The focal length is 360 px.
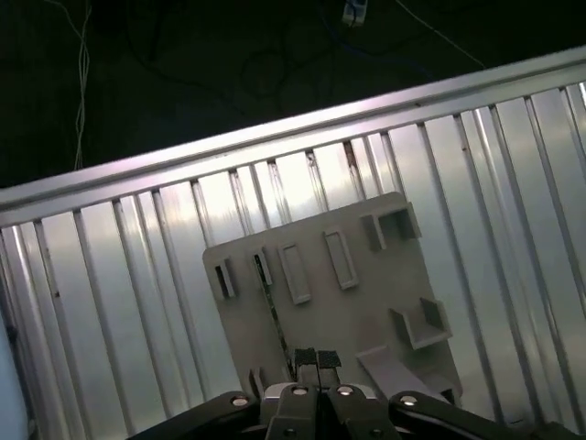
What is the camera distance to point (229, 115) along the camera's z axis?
1.180 meters

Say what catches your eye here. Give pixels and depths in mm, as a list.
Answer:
- grey fixture plate (366, 303): 356 mm

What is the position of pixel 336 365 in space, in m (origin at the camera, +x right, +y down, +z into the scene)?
(0.019, 0.058, 0.150)

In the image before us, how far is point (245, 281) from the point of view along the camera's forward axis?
1.157 feet

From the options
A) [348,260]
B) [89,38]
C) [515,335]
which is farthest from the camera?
[89,38]

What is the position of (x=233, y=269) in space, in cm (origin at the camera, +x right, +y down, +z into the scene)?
(-5.7, 4.3, 35.2)

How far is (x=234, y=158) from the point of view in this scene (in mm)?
366

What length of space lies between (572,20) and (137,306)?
64.66 inches

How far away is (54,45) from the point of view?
1.177 metres

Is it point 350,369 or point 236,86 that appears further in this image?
point 236,86

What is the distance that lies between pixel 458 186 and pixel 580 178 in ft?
0.434

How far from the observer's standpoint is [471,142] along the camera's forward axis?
1.232 feet

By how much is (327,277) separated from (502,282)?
183 mm

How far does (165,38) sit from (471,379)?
4.185 ft

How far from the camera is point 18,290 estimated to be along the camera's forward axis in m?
0.354

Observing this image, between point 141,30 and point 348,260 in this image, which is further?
point 141,30

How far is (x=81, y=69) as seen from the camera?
1175 millimetres

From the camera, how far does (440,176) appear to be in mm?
373
